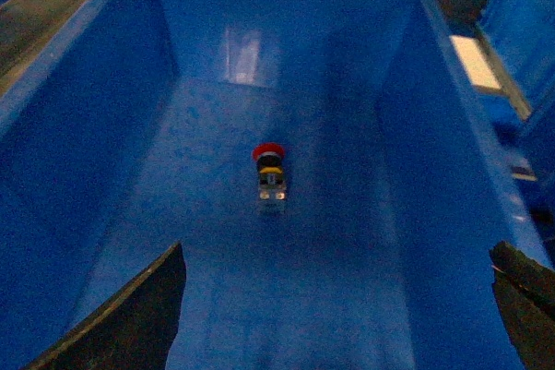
the wide round red mushroom-cap button distance along gripper axis (cm):
33.0
gripper lateral delta to the wide round red mushroom-cap button (cm; positive means left):
+5.1
